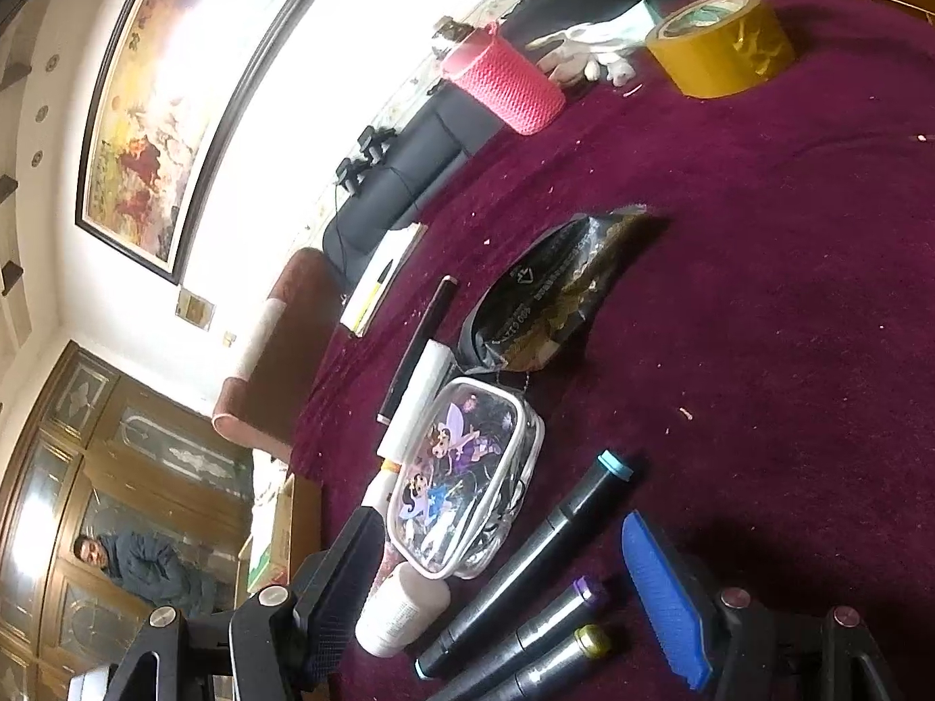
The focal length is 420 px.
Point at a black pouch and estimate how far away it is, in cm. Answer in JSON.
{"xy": [548, 289], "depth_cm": 20.7}
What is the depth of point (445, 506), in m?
0.194
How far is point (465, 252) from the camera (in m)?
0.398
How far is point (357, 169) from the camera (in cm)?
143.8
